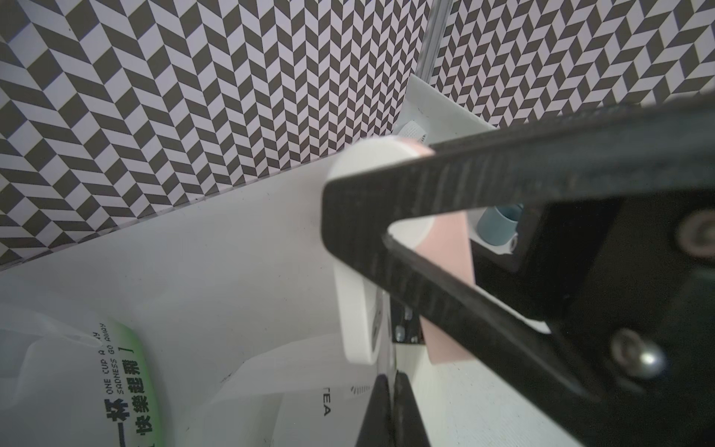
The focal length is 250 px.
Prompt: depth of the surface at (191,25)
Give it in centimeters.
Response: 31.4cm.

Prompt: camera to the surface at (140,104) distance pls
Give it in centimeters.
Response: 32.7cm.

Prompt: Q: distance between the surface at (191,213) and the surface at (222,76), in centimeters?
Response: 20.9cm.

Prompt: Need depth of the surface at (453,31) from the camera. Give it in centimeters.
Response: 57.3cm.

